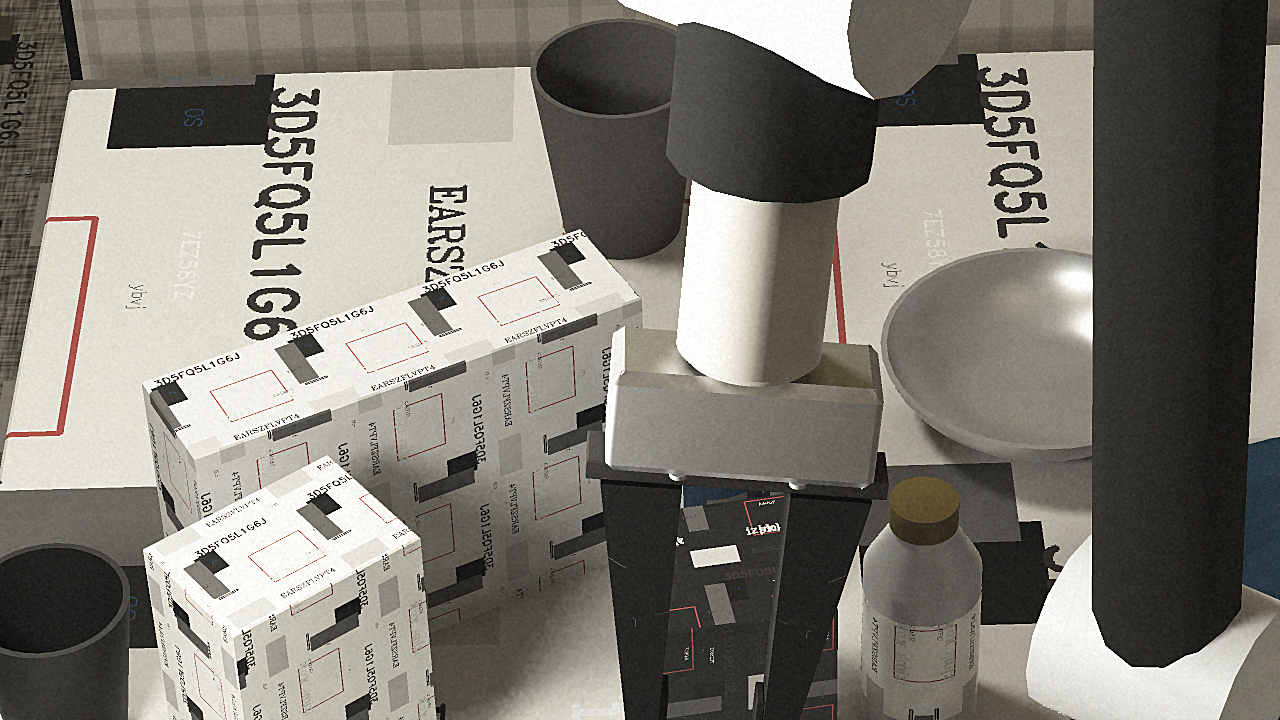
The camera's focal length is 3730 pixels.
the bottle near (921,610) depth from viewpoint:
1.61 m
the box near (425,419) distance from lens:
1.64 m
direct distance the point at (323,516)–the bowl near (1000,352):
0.44 m
estimated depth of the point at (536,271):
1.68 m
